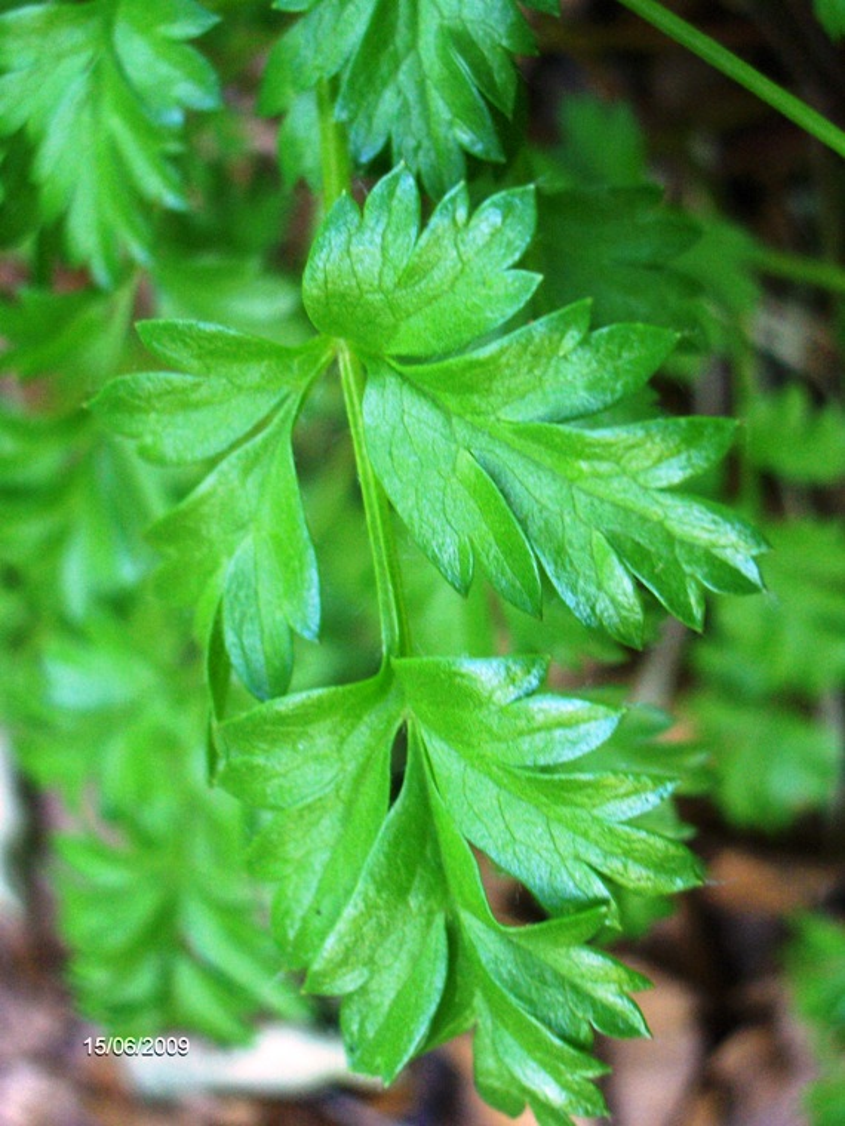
- Determine the length of the green leaf near column 500, row 414. Give it in cm. Just the number.
= 4.9
